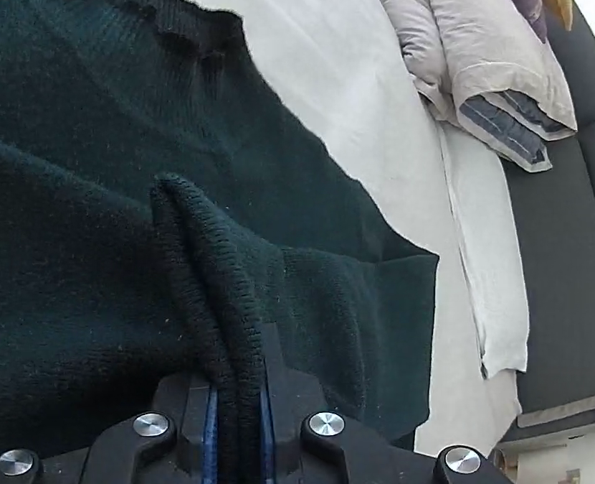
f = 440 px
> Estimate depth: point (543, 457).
about 1665mm
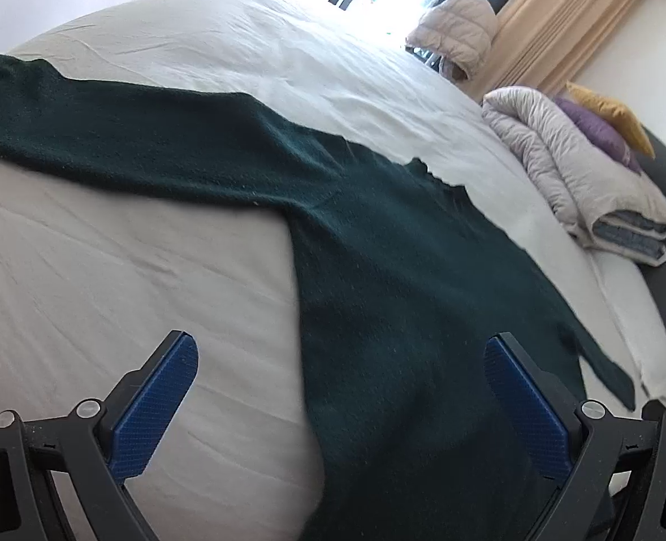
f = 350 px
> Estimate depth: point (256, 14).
about 560mm
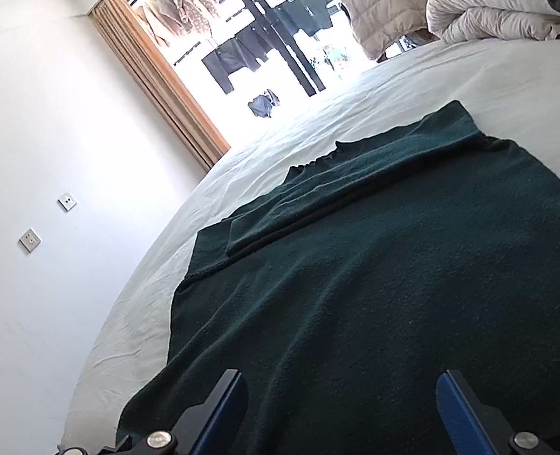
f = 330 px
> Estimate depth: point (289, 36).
about 2418mm
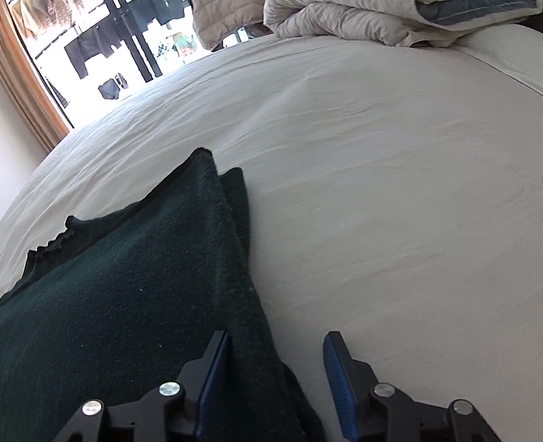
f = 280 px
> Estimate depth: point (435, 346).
about 105mm
